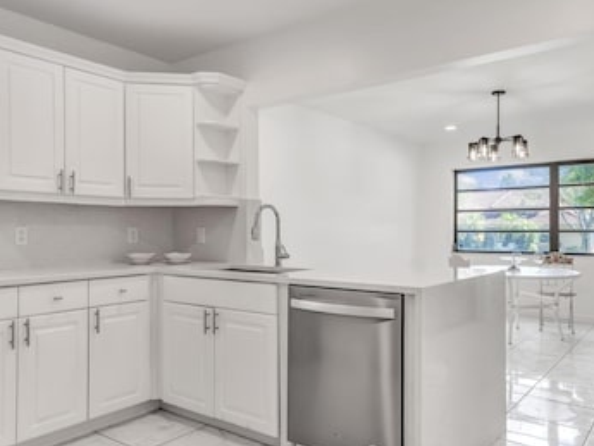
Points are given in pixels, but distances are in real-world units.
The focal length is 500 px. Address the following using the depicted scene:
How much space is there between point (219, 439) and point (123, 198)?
165cm

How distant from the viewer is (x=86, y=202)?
3.16 metres

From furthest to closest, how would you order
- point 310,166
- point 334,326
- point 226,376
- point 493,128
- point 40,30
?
1. point 493,128
2. point 310,166
3. point 40,30
4. point 226,376
5. point 334,326

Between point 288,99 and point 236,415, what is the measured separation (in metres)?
2.07

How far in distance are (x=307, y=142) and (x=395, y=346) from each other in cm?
347

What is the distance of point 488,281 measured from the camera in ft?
8.73

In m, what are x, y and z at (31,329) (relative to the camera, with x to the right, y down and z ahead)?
(-1.34, 0.55, 2.54)

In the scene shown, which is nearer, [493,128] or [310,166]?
[310,166]

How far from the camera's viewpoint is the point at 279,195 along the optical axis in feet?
16.0

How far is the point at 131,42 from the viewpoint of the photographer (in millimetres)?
3725

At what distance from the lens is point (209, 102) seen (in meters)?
3.59

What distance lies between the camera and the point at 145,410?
311cm

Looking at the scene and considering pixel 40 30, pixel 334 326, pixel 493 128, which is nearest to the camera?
pixel 334 326

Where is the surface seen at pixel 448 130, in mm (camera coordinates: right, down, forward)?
(2039, -1239, 6765)

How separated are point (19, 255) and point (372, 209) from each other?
4.38 metres

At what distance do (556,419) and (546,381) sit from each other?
0.84 m

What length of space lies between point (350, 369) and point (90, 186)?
1993 mm

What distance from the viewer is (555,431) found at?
2.84m

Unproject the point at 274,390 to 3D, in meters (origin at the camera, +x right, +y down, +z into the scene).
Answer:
(-0.11, 0.86, 2.55)

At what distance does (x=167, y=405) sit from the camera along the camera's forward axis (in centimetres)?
312

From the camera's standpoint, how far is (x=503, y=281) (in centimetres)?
287

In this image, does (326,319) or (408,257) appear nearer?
(326,319)

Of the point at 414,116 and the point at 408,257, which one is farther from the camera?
the point at 408,257
